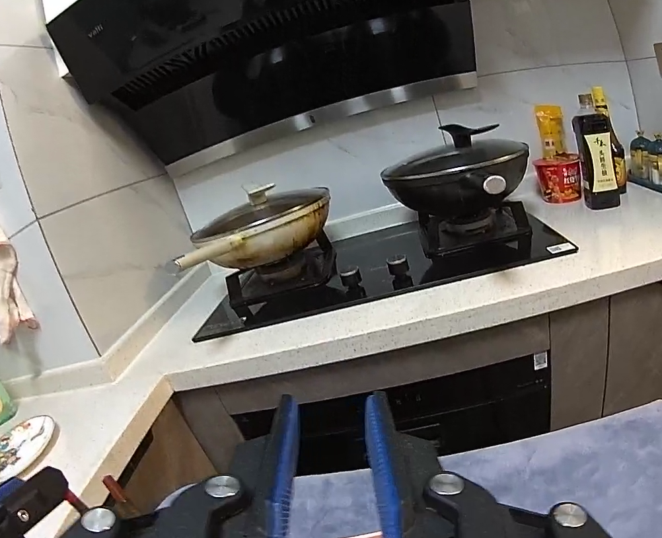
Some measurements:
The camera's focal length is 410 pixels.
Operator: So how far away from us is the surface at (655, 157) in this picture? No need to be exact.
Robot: Seen from the camera, the surface at (655, 157) lies at a depth of 0.79 m.
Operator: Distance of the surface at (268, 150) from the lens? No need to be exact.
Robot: The distance between the lens and the surface at (268, 150) is 1.12 m.
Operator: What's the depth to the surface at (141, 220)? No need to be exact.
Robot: From where the picture was taken, the surface at (141, 220) is about 0.97 m away.
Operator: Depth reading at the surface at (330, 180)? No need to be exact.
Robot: In camera coordinates, the surface at (330, 180) has a depth of 1.14 m.
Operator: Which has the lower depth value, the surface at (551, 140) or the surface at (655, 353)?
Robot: In the depth comparison of the surface at (551, 140) and the surface at (655, 353), the closer one is the surface at (655, 353).
